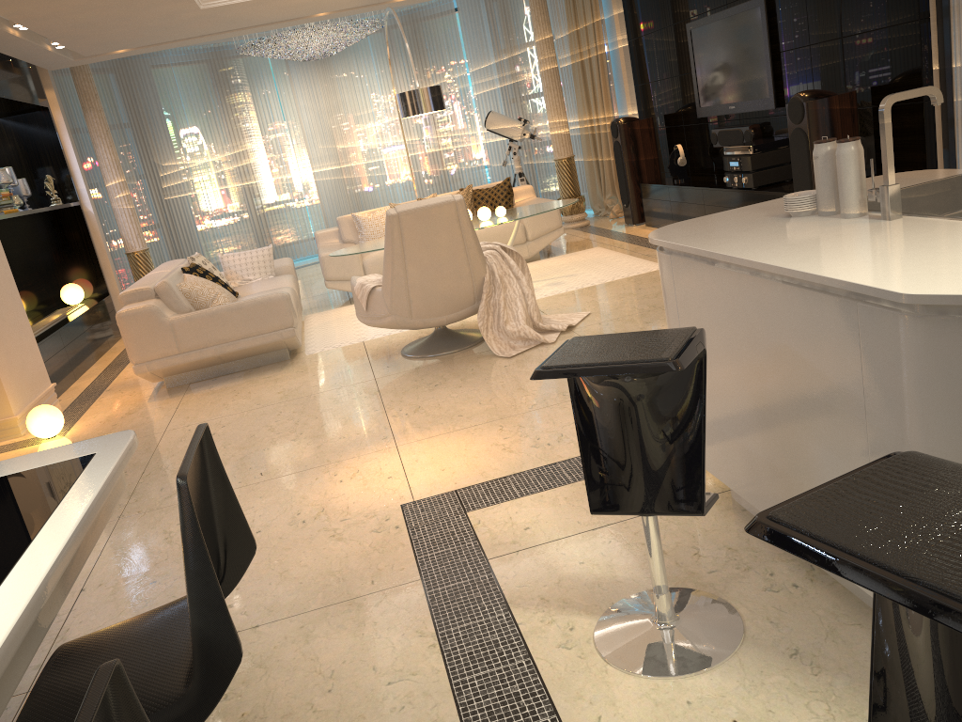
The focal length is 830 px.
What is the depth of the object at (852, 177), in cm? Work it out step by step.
Edge pixels: (848, 136), (854, 217)
Real size: about 22.0 cm
Size in pixels = sqrt((854 - 848)^2 + (217 - 136)^2) = 81 px
Depth = focal length * real size / size in pixels = 830 * 22.0 / 81 = 225.4 cm
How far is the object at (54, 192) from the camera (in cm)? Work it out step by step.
Edge pixels: (46, 175), (57, 205)
Real size: about 30.5 cm
Size in pixels = sqrt((57 - 46)^2 + (205 - 175)^2) = 32 px
Depth = focal length * real size / size in pixels = 830 * 30.5 / 32 = 791.1 cm
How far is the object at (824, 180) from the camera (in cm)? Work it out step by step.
Edge pixels: (824, 136), (827, 214)
Real size: about 22.2 cm
Size in pixels = sqrt((827 - 824)^2 + (214 - 136)^2) = 78 px
Depth = focal length * real size / size in pixels = 830 * 22.2 / 78 = 236.2 cm
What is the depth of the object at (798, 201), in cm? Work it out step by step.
Edge pixels: (783, 203), (816, 203)
Real size: about 9.8 cm
Size in pixels = 816 - 783 = 33 px
Depth = focal length * real size / size in pixels = 830 * 9.8 / 33 = 246.5 cm
